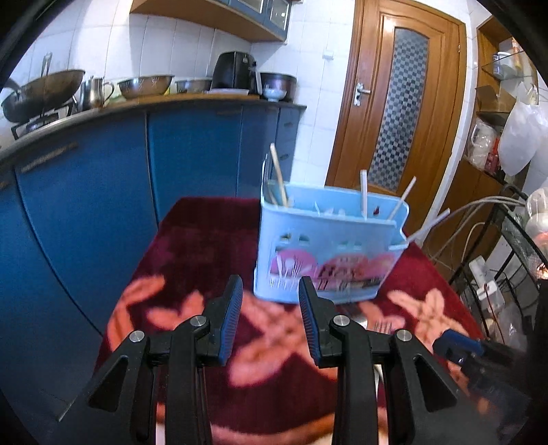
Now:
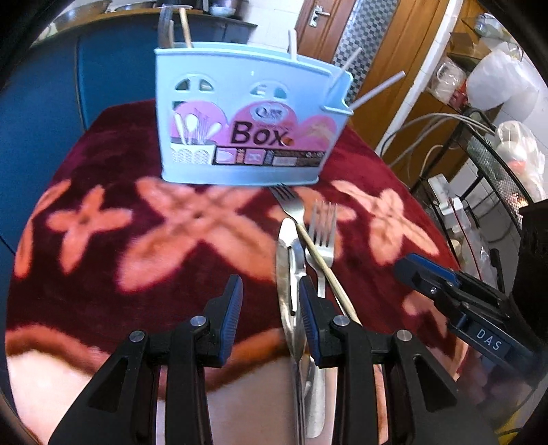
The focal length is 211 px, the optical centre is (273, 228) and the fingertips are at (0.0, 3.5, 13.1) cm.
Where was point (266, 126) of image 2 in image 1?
[345, 267]
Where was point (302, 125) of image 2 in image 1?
[370, 262]
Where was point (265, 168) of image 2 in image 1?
[339, 292]
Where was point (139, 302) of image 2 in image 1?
[248, 394]
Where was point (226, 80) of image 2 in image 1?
[320, 237]
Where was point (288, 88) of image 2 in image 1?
[364, 240]
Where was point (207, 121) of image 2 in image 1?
[301, 263]
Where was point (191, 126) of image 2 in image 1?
[289, 265]
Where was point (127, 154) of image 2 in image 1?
[216, 261]
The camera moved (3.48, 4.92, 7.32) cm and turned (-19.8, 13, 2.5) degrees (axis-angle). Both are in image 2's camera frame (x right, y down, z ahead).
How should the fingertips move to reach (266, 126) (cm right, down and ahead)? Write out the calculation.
Match in image 1: (345, 267)
Lens distortion: too large to triangulate
Depth ≈ 17.3 cm
Right of the camera ≈ -0.6 cm
Down from the camera ≈ -9.1 cm
From the fingertips = (right, down, depth) - fingertips = (-0.6, -9.1, 17.3) - (0.0, 3.5, 13.1) = (-0.6, -12.6, 4.2) cm
Between the fingers? no
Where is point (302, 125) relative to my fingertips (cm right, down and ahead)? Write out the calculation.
Match in image 1: (370, 262)
Lens distortion: too large to triangulate
Depth ≈ 18.1 cm
Right of the camera ≈ 2.7 cm
Down from the camera ≈ -9.7 cm
From the fingertips = (right, down, depth) - fingertips = (2.7, -9.7, 18.1) - (0.0, 3.5, 13.1) = (2.7, -13.2, 5.0) cm
Between the fingers? no
